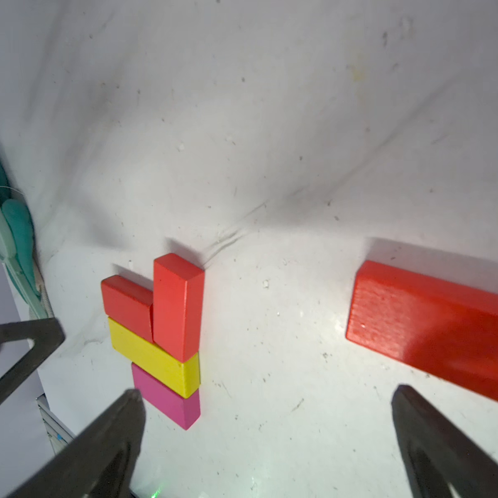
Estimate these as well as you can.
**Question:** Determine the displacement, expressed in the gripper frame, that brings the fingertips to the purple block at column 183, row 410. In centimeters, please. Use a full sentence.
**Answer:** The end effector reaches the purple block at column 183, row 410 with its fingertips after moving 5.9 cm left, 10.0 cm down and 6.5 cm forward.

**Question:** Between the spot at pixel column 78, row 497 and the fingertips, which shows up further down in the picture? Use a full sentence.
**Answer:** The spot at pixel column 78, row 497 is further down in the picture.

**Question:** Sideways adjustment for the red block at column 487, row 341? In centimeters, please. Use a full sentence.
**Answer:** For the fingers to line up with the red block at column 487, row 341, the hand should shift 6.8 cm right.

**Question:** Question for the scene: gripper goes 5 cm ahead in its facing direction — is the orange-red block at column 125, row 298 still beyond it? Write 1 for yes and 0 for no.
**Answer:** 1

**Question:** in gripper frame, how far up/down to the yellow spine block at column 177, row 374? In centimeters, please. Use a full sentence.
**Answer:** The TCP, moving up or down in the end effector's frame to center on the yellow spine block at column 177, row 374, needs to go 7.1 cm down.

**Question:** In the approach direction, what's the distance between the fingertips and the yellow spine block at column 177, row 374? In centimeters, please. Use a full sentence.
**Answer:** The approach depth from the fingertips to the yellow spine block at column 177, row 374 is about 7.0 cm.

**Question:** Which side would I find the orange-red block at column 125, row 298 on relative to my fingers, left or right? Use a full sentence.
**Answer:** Measured against the claw, the orange-red block at column 125, row 298 lies left.

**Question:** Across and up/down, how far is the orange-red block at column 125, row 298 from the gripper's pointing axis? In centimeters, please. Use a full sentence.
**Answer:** To center the orange-red block at column 125, row 298 on the tool axis, the gripper moves 10.4 cm left and 3.6 cm down.

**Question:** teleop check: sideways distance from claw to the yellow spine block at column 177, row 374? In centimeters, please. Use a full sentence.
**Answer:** The left-right offset of the yellow spine block at column 177, row 374 with respect to the end effector is 6.1 cm left.

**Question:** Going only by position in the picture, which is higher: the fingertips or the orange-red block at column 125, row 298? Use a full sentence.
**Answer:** In the picture, the orange-red block at column 125, row 298 appears higher than the fingertips.

